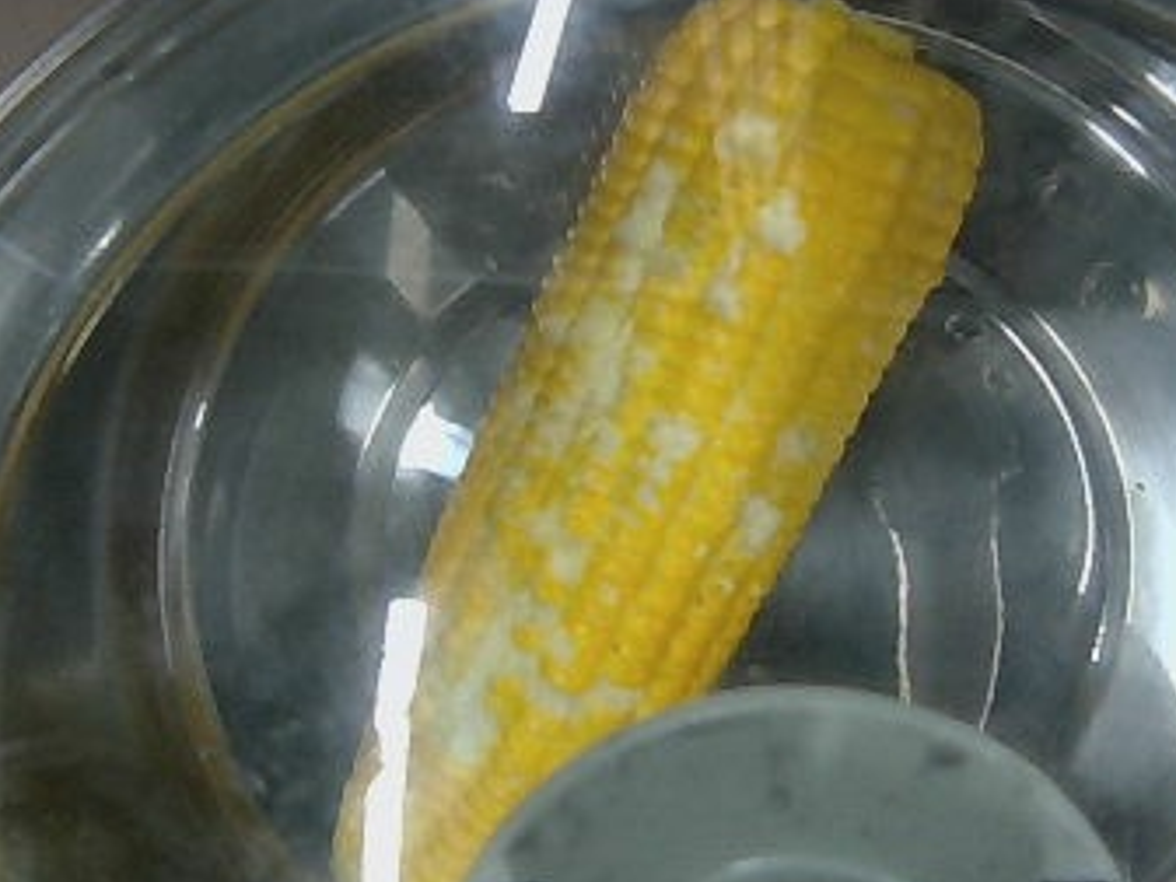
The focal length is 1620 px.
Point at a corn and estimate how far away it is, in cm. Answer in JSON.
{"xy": [761, 239], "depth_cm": 21.4}
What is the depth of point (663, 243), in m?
0.22
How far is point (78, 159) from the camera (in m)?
0.18
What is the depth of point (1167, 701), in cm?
27.9
